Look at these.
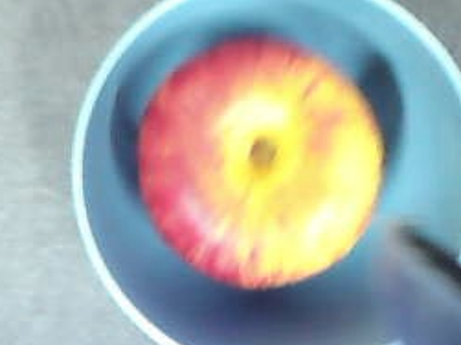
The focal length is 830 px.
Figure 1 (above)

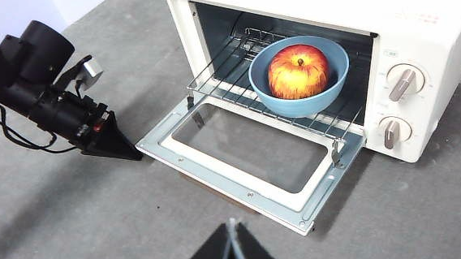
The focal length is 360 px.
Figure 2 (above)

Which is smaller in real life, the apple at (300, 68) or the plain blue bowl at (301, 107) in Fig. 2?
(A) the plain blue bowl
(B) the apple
(B)
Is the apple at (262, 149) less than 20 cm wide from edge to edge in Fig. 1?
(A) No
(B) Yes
(B)
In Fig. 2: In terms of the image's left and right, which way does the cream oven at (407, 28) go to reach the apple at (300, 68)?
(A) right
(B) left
(B)
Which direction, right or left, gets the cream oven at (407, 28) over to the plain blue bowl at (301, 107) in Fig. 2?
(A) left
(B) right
(A)
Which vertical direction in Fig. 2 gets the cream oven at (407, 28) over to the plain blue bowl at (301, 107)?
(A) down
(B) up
(A)
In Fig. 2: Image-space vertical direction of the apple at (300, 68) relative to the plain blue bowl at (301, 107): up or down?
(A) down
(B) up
(B)
